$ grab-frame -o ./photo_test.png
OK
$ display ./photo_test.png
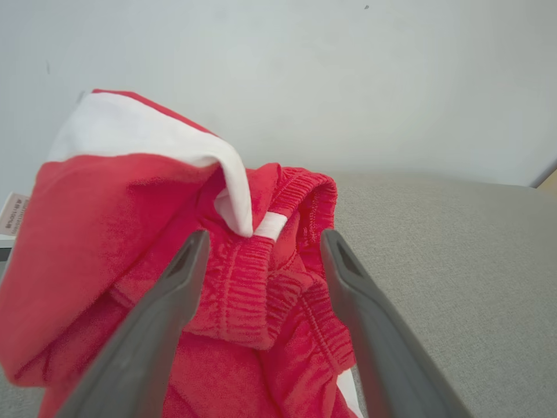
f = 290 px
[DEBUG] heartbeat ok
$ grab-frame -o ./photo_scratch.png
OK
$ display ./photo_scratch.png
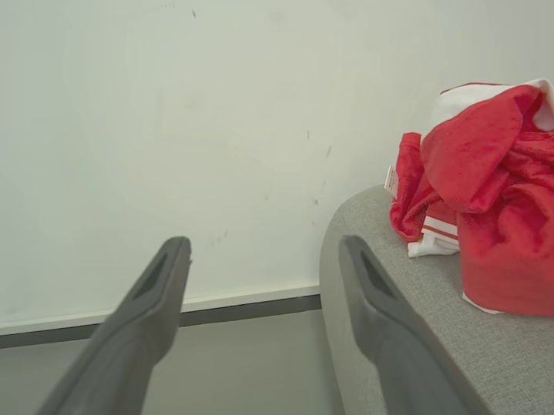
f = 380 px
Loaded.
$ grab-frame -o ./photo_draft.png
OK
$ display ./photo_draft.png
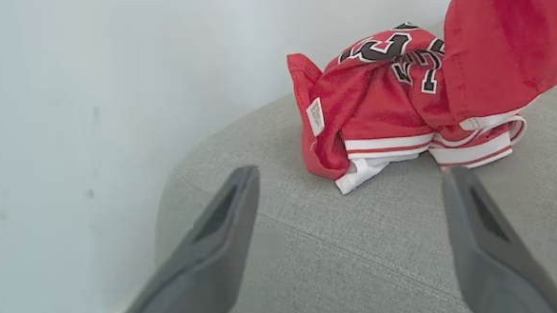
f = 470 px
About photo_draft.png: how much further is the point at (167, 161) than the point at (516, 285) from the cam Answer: Along the viewing axis, the point at (167, 161) lies beyond the point at (516, 285) by 58 centimeters.
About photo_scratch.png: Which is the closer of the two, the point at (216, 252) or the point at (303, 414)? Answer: Comparing the point at (216, 252) with the point at (303, 414), the nearer to the camera is the point at (303, 414).
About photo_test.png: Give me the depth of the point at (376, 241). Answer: From where the picture was taken, the point at (376, 241) is about 27 centimeters away.
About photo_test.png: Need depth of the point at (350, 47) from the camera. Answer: Measured from the camera, the point at (350, 47) is 40 centimeters away.
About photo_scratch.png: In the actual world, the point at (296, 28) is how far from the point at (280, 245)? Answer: Going straight from the point at (296, 28) to the point at (280, 245) covers 37 centimeters.
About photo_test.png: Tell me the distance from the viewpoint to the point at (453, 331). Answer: The camera's distance to the point at (453, 331) comes out to 21 centimeters.
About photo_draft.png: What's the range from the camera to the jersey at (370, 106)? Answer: From the lens, the jersey at (370, 106) is about 39 centimeters away.
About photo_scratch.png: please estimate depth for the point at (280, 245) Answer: The distance between the lens and the point at (280, 245) is 72 centimeters.
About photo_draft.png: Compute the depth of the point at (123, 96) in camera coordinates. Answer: Along the camera's viewing axis, the point at (123, 96) is 58 centimeters out.
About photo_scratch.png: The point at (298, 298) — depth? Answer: The range from the camera to the point at (298, 298) is 76 centimeters.
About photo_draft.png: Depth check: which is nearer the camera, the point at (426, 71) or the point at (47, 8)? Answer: The point at (426, 71) and the point at (47, 8) differ in depth, and the closer of them is the point at (426, 71).
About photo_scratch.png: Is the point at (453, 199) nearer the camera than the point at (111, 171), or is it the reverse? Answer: Checking the point at (453, 199) against the point at (111, 171), the one with less depth is the point at (453, 199).
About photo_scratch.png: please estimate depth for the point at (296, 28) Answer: Relative to the camera, the point at (296, 28) sits at a depth of 57 centimeters.
